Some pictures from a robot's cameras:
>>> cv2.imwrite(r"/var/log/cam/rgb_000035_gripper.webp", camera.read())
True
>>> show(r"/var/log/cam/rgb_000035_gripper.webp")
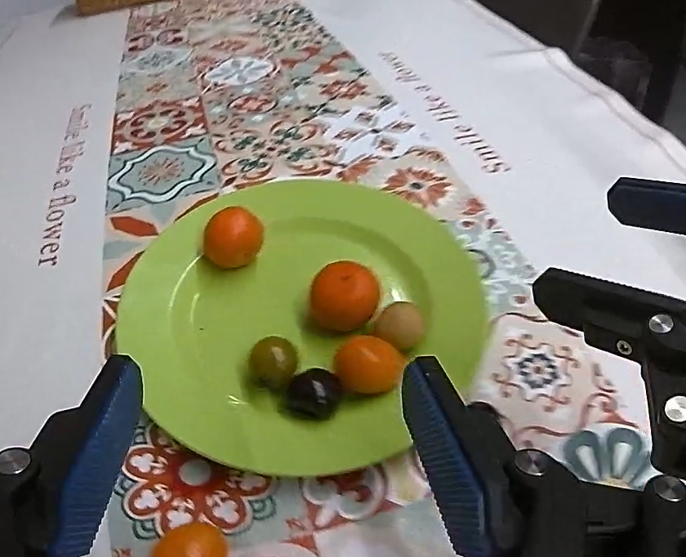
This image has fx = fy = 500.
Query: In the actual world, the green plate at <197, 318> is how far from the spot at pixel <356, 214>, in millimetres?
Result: 133
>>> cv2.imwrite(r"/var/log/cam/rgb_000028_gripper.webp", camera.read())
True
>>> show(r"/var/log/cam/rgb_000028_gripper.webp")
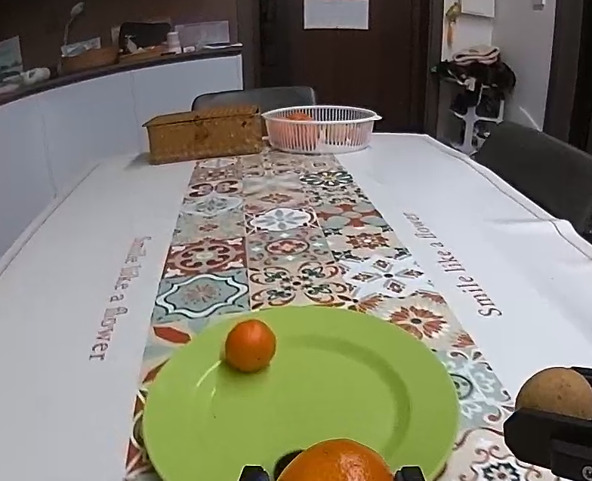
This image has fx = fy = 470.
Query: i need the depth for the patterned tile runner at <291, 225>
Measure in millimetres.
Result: 642
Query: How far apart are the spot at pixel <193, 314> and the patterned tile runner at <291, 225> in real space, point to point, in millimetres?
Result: 233
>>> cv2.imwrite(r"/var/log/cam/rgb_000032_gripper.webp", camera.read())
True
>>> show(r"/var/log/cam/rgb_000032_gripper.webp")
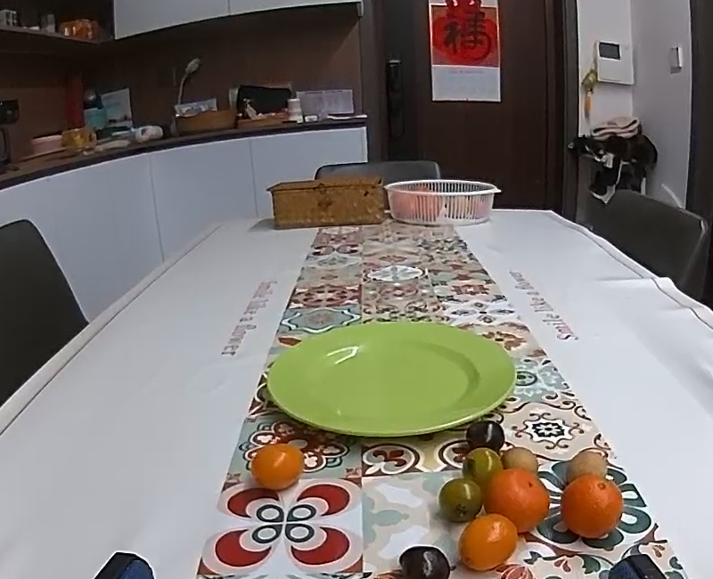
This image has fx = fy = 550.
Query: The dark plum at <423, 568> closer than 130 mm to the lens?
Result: No.
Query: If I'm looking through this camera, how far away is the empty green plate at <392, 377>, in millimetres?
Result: 506
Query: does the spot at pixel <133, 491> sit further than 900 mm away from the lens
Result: No.
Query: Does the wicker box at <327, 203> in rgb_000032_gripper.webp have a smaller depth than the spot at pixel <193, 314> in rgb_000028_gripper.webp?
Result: No.
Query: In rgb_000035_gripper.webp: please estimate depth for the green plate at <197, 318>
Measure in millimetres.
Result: 301
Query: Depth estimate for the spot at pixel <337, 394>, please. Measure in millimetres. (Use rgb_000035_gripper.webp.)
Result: 252
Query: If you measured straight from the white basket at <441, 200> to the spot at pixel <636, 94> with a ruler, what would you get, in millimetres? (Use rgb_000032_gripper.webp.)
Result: 1705
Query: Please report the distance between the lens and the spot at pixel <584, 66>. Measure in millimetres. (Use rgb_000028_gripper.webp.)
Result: 1651
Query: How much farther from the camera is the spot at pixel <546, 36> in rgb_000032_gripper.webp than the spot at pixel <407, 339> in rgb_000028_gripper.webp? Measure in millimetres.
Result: 2077
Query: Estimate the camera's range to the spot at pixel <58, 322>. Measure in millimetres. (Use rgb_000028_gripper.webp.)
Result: 455
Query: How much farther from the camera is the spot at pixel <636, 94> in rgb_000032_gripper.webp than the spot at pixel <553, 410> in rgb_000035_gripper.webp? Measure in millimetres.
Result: 1993
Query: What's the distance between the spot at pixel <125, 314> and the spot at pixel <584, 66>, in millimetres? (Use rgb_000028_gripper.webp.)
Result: 2040
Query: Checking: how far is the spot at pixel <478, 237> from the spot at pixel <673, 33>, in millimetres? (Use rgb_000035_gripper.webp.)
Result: 1381
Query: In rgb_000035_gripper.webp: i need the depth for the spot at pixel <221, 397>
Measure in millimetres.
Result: 261
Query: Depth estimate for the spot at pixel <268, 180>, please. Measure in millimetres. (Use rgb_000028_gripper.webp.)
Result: 843
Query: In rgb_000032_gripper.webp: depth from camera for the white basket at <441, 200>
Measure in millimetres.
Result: 1225
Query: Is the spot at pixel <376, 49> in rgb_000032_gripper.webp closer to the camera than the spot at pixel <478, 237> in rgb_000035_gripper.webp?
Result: No.
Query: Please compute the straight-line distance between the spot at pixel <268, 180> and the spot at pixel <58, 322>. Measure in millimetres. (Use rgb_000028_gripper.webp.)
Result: 478
